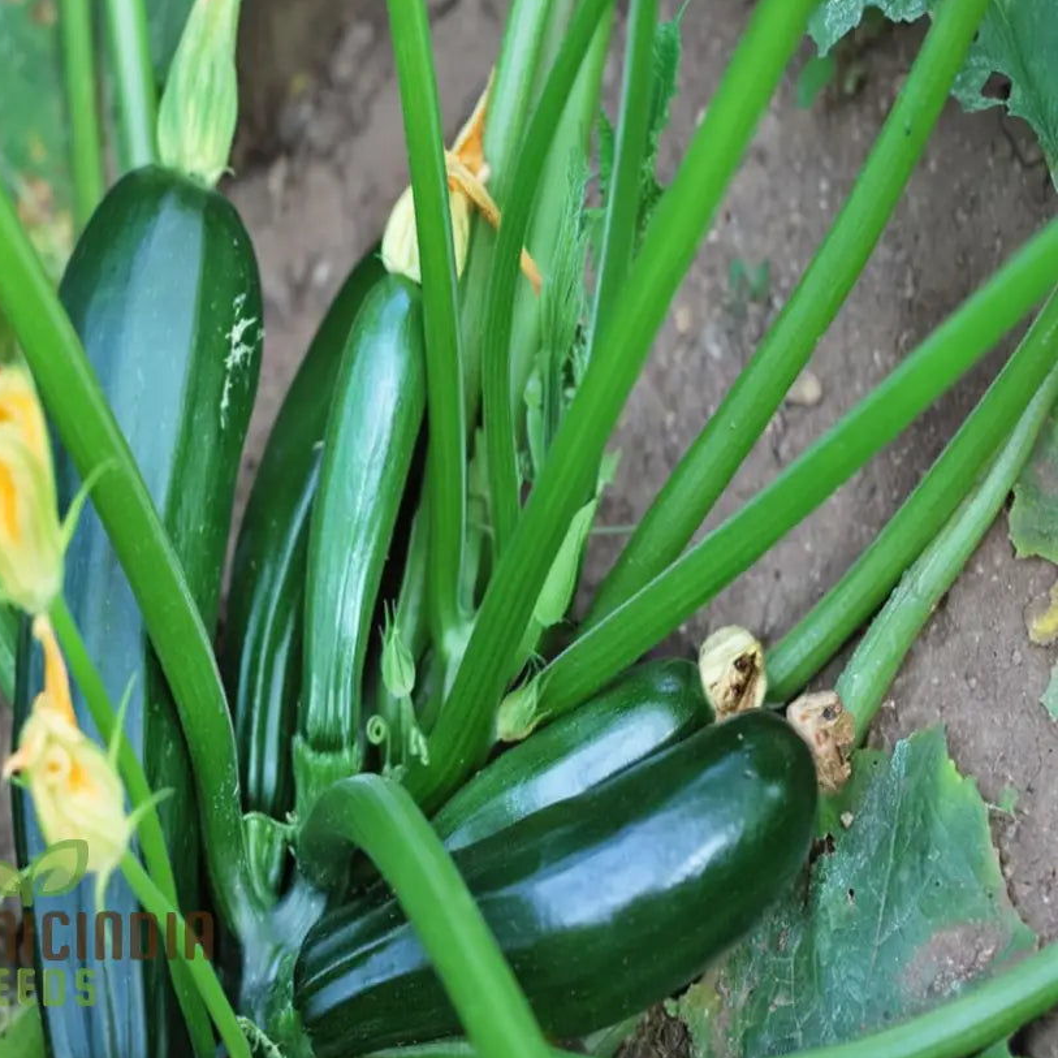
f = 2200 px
sensor-to-flower bud located at 3,479 distance: 57 centimetres
sensor-to-wilted yellow flower located at 70,771 distance: 59 centimetres
sensor-to-zucchini stem located at 512,254 distance: 76 centimetres
physical length of the wilted yellow flower located at 70,771: 7 centimetres
width across the wilted yellow flower located at 70,771: 3 centimetres
